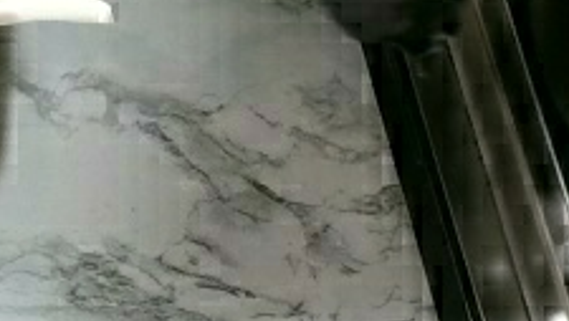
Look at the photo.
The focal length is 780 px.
Input: Camera distance of pixel (246, 72)?
Output: Approximately 22.9 centimeters
Input: Estimate depth: pixel (269, 21).
Output: Approximately 23.5 centimeters
Input: How far does pixel (479, 104) lie from the point of view of this shot?
Output: Approximately 19.7 centimeters
